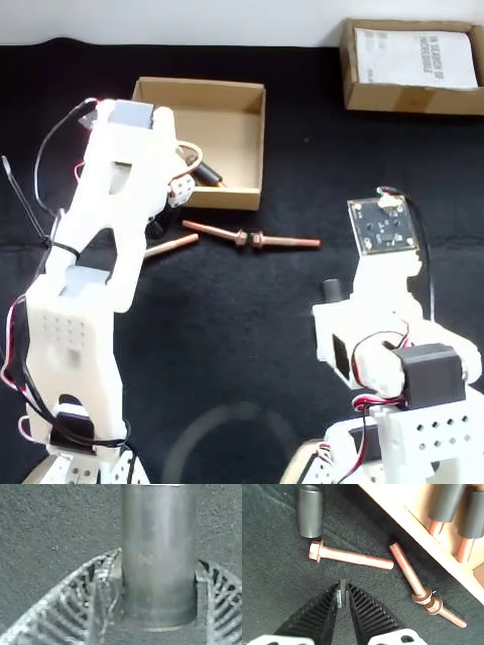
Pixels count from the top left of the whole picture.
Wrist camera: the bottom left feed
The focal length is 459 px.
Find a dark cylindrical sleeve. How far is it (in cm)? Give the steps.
Position in the image: (157, 524)
Edges: (122, 554), (195, 554)
Span in the image = 195 - 122 = 73 px
Real span: about 1.8 cm
Distance = focal length * real span / span in the image = 459 * 1.8 / 73 = 11.3 cm
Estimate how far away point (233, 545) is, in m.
0.236
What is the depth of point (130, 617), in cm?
11.5
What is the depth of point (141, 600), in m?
0.113
